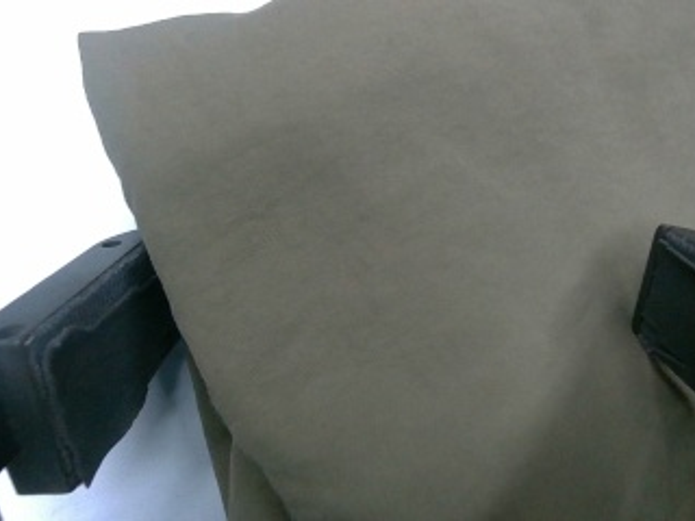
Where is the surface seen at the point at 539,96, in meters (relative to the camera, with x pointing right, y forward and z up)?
(0.038, 0.091, 0.032)

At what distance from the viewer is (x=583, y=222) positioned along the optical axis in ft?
0.283

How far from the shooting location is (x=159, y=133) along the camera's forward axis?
0.240 ft

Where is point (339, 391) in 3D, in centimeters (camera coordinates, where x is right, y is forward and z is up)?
(-0.1, 6.7, -1.9)

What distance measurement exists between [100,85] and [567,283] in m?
0.084

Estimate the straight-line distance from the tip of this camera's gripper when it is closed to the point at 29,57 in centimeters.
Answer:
11.1

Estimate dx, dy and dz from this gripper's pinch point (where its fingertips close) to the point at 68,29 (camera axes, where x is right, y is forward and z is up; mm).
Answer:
(-90, 17, 63)

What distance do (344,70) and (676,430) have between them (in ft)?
0.282

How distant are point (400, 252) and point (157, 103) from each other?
0.146ft

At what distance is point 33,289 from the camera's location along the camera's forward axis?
0.222ft

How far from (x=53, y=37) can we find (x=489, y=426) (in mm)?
140

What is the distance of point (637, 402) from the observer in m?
0.079

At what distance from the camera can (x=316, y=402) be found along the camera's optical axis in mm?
66

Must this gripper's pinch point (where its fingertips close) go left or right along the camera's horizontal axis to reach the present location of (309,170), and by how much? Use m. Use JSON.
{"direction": "left", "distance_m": 0.023}

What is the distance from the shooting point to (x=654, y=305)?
0.079 m

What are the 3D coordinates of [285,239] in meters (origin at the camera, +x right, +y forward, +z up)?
(-0.009, 0.073, 0.003)

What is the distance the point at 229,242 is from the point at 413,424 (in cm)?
3.8

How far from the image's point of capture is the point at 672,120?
0.318ft

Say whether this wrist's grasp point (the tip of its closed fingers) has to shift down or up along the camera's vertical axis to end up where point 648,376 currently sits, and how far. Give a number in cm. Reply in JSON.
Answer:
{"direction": "down", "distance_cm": 1.9}

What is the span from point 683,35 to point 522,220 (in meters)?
0.066

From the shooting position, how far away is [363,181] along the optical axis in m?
0.078

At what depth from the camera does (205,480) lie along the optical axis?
8.9 centimetres
